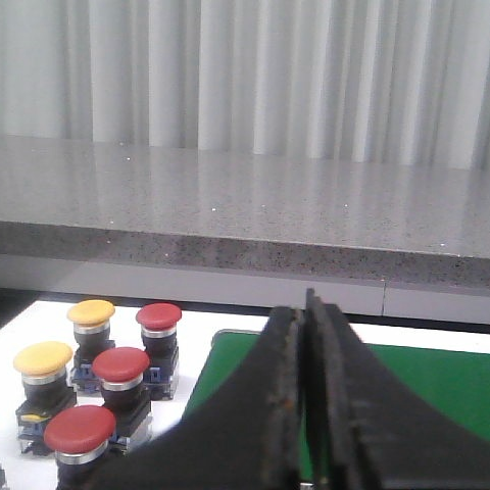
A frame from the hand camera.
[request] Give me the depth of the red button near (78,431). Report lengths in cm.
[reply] 29.0 centimeters
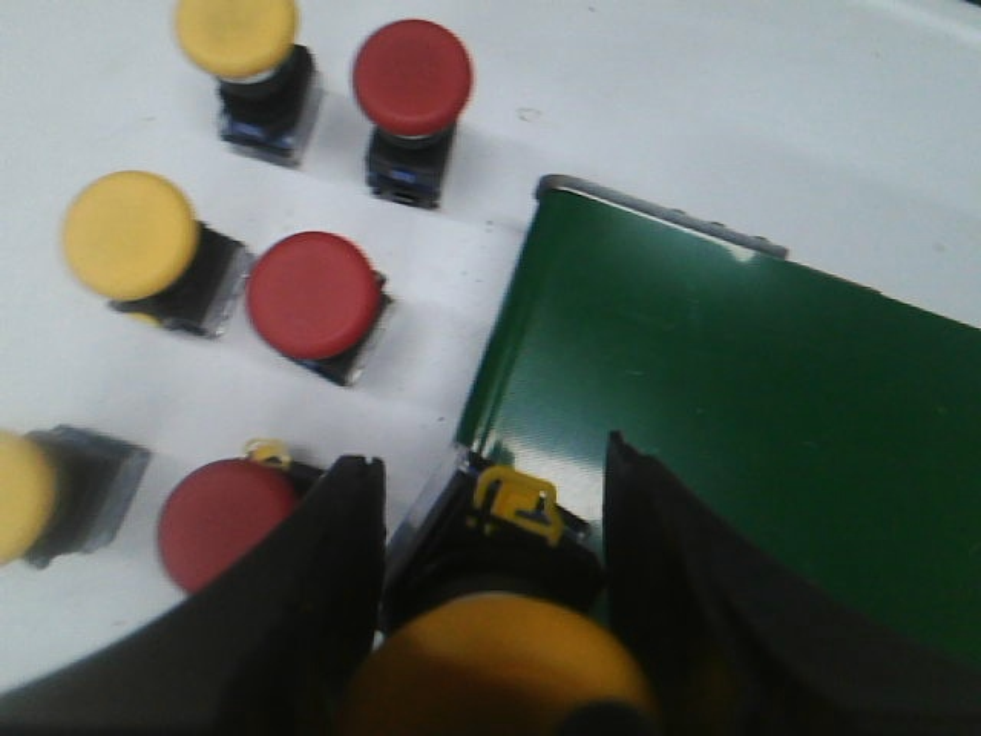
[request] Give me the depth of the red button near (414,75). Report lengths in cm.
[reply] 23.4 centimeters
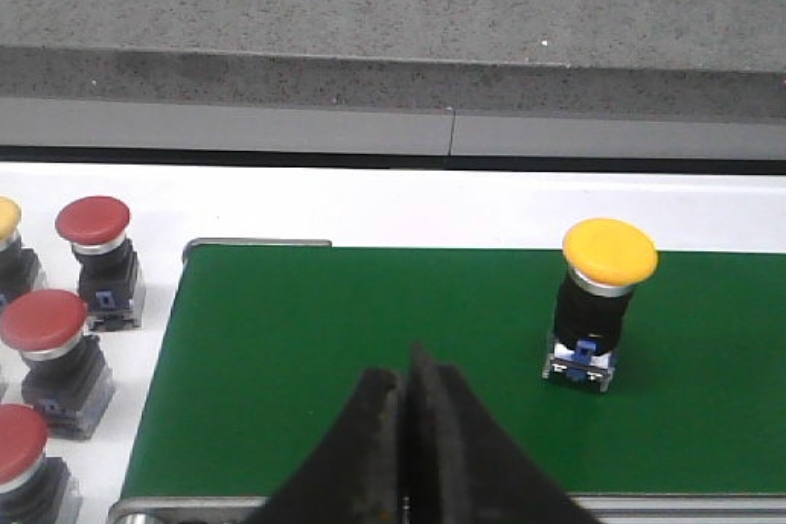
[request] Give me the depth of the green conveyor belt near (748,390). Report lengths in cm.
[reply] 35.0 centimeters
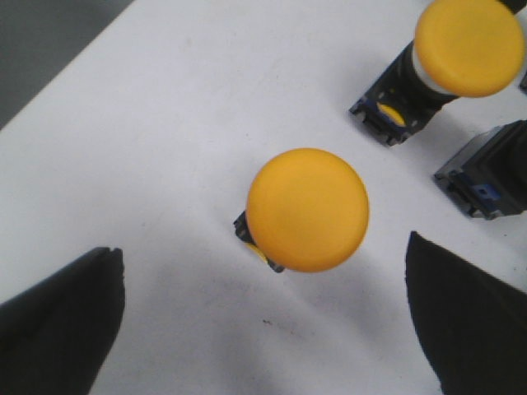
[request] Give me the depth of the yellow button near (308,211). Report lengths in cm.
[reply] 12.2 centimeters
